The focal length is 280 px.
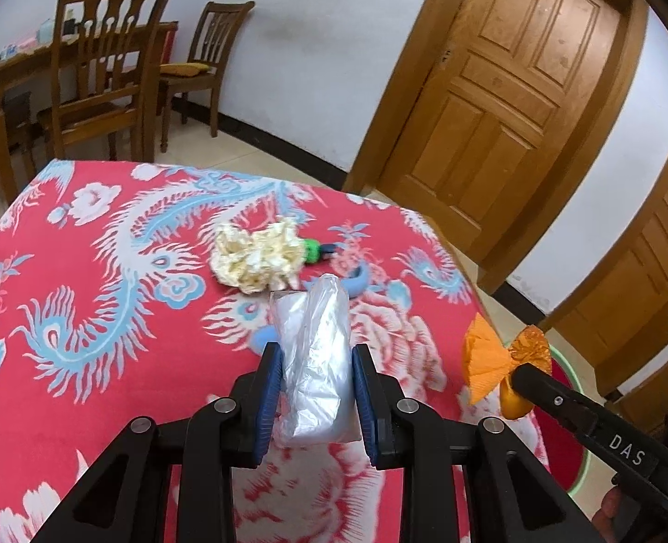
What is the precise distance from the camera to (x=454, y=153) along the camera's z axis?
52.80 inches

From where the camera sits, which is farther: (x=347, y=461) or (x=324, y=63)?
(x=324, y=63)

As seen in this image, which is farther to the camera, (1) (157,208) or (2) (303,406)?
(1) (157,208)

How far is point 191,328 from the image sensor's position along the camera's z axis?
0.170 metres

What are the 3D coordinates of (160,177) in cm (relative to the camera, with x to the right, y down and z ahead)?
(-19.2, -10.7, 26.5)

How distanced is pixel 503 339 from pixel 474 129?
106.1cm

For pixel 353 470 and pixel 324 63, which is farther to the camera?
pixel 324 63

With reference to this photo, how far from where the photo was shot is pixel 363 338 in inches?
8.49

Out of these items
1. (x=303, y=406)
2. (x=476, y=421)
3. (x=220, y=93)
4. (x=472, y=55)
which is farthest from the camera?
(x=220, y=93)

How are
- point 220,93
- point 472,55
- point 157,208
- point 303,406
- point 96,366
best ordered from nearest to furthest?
point 303,406 < point 96,366 < point 157,208 < point 472,55 < point 220,93

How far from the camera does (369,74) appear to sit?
3.642 ft

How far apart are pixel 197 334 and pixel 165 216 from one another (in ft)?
0.426

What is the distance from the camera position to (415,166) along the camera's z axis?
1.493m

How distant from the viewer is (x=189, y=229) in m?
0.230

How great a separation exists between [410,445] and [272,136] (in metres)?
1.728

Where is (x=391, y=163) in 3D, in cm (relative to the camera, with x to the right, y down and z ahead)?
(33.8, -62.5, 154.7)

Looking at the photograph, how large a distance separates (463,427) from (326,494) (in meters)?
0.106

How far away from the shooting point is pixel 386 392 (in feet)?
0.288

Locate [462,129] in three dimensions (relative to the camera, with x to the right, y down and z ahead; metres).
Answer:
(0.680, -0.741, 1.257)

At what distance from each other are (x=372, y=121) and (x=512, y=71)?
81.0 centimetres

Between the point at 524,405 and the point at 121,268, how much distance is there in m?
0.296

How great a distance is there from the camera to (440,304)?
27.9cm

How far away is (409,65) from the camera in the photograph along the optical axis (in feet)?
3.277
